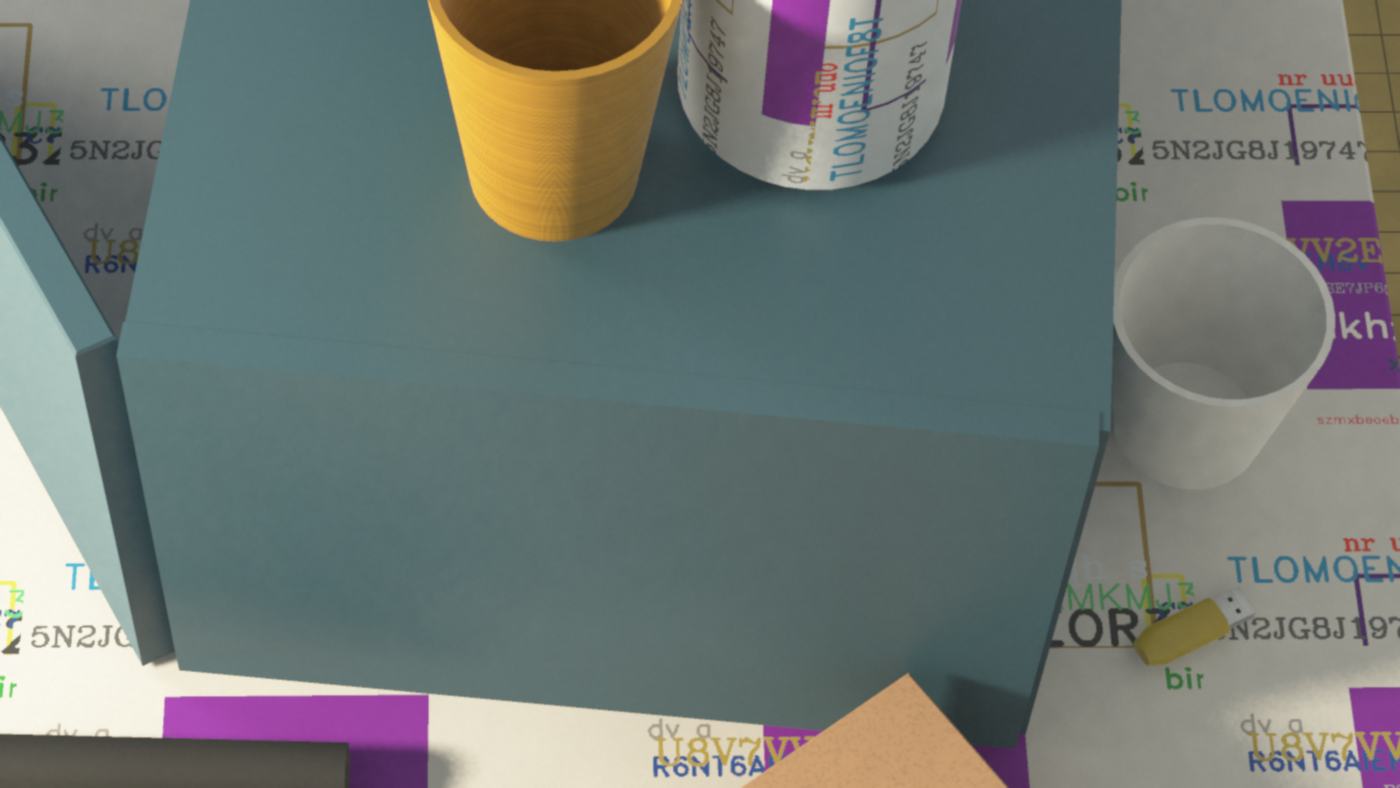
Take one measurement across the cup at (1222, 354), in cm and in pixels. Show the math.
Real span ≈ 10.0 cm
Opposite edges: (1219, 484), (1226, 218)
Span in the image = √((1226 - 1219)² + (484 - 218)²) = 266 px
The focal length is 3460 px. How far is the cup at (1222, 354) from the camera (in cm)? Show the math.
Distance from the camera = focal length · real span / span in the image = 3460 · 10.0 / 266 = 130.1 cm
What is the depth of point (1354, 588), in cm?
127.0
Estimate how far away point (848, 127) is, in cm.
105.8
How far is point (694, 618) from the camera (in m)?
1.166
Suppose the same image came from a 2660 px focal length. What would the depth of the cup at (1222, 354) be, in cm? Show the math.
Distance from the camera = focal length · real span / span in the image = 2660 · 10.0 / 266 = 100.0 cm
